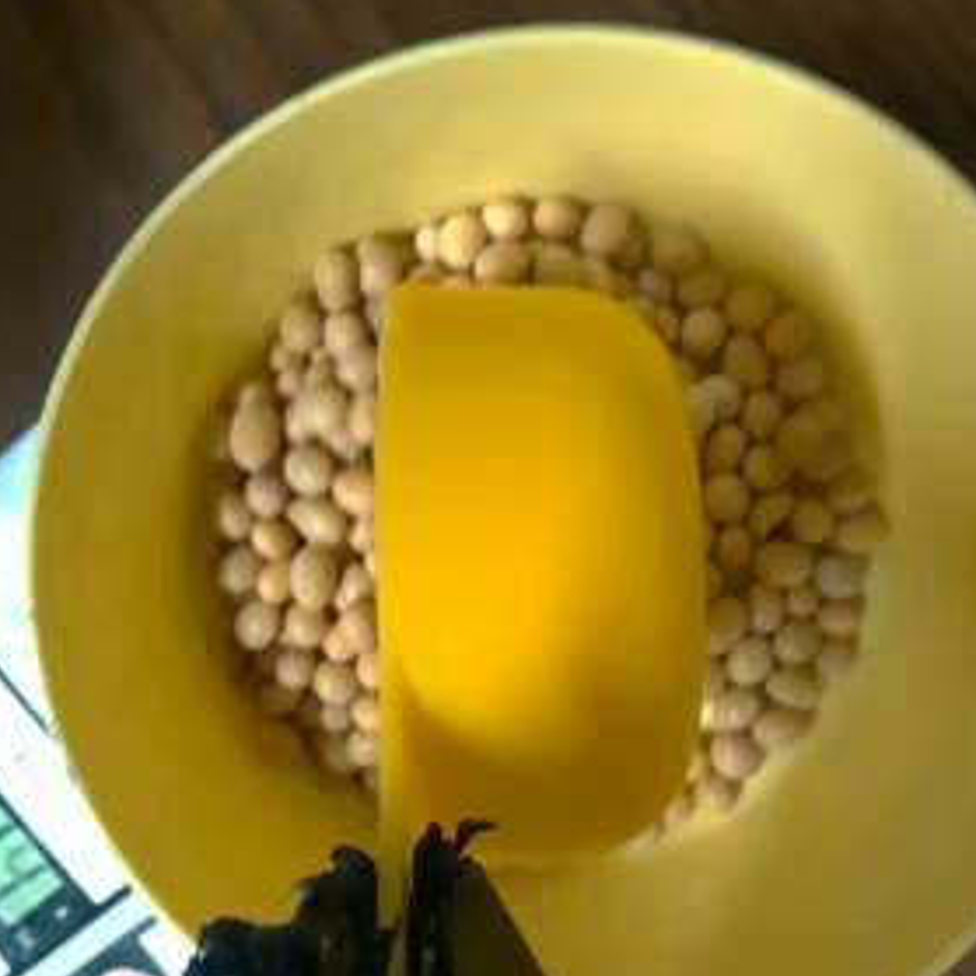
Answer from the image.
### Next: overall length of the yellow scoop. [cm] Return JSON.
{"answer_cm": 6.3}

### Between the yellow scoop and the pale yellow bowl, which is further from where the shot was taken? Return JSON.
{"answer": "pale yellow bowl"}

